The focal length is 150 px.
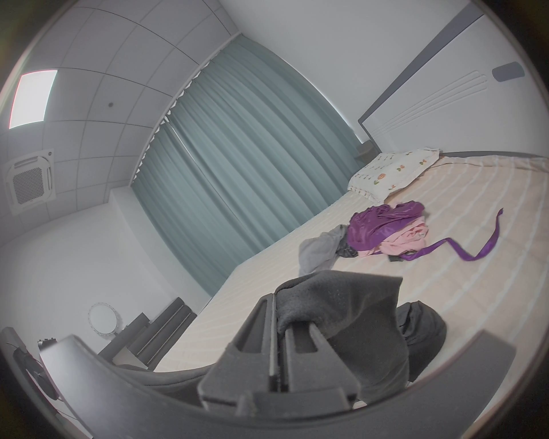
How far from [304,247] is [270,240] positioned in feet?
4.195

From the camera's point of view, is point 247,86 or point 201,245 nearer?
point 247,86

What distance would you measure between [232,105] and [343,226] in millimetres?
1842

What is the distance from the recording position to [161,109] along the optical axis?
1.544m

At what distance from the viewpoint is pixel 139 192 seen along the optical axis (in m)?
2.249

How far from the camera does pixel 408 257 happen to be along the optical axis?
301 millimetres

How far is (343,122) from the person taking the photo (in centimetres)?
130.9

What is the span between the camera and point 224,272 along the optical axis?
2.220 meters

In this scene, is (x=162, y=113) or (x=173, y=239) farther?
(x=173, y=239)

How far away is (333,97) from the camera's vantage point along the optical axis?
1130 mm

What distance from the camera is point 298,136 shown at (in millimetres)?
1454

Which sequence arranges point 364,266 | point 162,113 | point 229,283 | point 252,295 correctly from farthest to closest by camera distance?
point 162,113 > point 229,283 > point 252,295 > point 364,266

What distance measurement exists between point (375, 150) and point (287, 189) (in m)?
0.972

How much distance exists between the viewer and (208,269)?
2293mm

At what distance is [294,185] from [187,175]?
149.2cm

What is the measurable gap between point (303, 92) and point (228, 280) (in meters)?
2.171

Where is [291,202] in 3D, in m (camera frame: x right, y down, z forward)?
(0.196, -0.194, 1.669)

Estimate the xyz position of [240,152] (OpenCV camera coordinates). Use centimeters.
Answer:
(-39.8, -79.0, 162.5)

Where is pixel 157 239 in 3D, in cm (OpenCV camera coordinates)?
(-215.4, 36.0, 228.1)

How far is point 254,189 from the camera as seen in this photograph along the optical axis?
5.632ft

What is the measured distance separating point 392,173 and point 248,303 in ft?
3.305

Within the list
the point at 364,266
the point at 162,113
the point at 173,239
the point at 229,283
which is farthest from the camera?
the point at 173,239

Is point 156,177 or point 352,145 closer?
point 352,145
